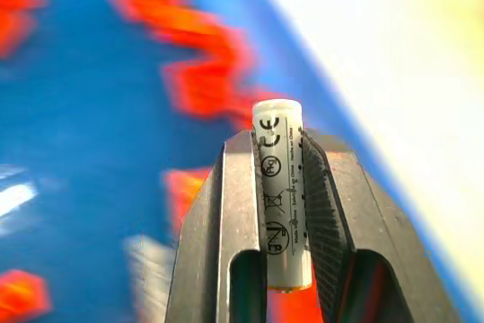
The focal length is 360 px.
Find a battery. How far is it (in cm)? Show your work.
Pixel: (277, 118)
Edge pixels: (275, 99), (290, 291)
Size in pixels = sqrt((290 - 275)**2 + (291 - 99)**2) = 193 px
Physical size ~ 4.9 cm
Distance = focal length * physical size / size in pixels = 360 * 4.9 / 193 = 9.1 cm
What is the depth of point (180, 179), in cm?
18.3
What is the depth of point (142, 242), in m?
0.164
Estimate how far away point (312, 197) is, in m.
0.081
